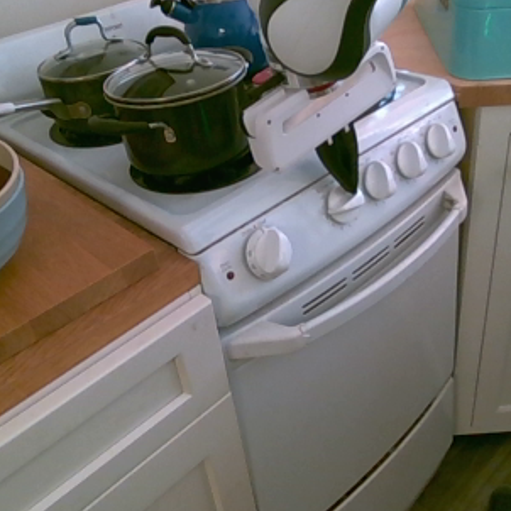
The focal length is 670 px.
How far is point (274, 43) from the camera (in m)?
0.566
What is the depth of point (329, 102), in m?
0.748
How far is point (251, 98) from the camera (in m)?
0.697
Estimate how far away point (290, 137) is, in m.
0.731
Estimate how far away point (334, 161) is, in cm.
79.5
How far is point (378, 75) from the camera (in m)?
0.779
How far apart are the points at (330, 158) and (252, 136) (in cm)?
11.2
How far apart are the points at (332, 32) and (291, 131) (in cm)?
20.2
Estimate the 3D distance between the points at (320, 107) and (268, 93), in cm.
6.6
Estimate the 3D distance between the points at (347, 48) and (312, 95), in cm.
18.1
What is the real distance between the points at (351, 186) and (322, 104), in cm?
12.7
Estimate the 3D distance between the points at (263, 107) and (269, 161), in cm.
5.9
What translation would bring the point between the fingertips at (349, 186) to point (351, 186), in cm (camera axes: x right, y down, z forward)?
0.1, 0.1, -1.4
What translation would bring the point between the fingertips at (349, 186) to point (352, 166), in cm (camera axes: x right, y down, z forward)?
0.3, -2.4, -2.5
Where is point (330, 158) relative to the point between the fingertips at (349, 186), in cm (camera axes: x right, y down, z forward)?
-2.5, -3.1, -5.1
